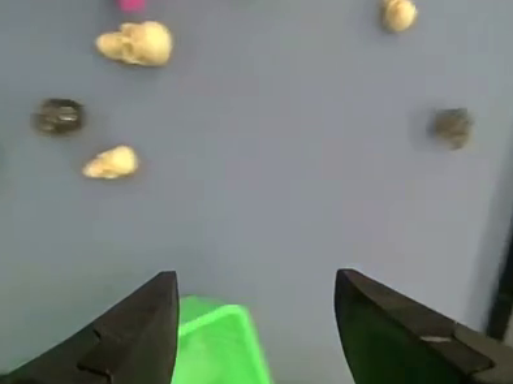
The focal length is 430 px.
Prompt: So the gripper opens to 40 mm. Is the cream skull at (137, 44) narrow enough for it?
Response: Yes.

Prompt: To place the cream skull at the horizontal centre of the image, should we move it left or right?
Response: right

